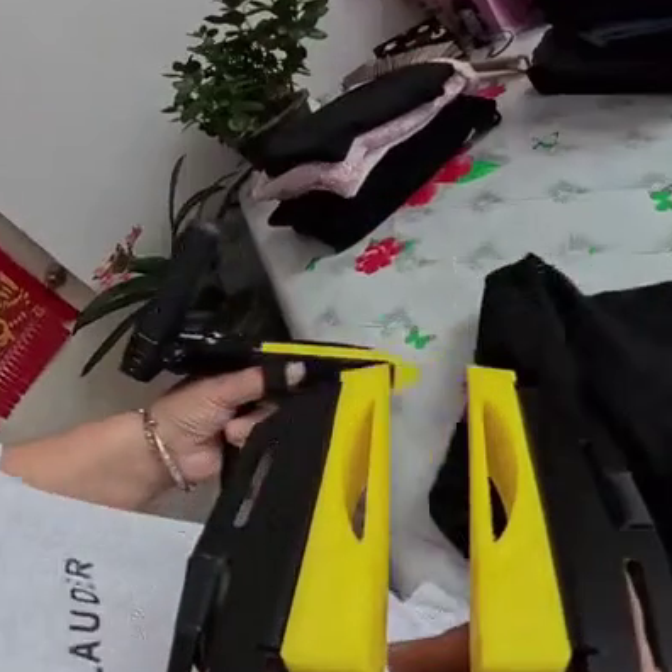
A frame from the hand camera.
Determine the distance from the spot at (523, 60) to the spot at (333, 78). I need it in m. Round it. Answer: 0.72 m
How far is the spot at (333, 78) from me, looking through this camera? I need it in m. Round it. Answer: 1.42 m
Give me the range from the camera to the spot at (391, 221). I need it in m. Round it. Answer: 0.79 m
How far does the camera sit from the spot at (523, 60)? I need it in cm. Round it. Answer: 87 cm
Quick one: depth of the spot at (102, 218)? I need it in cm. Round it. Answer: 141 cm
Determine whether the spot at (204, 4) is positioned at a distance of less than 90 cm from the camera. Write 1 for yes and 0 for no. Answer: 0
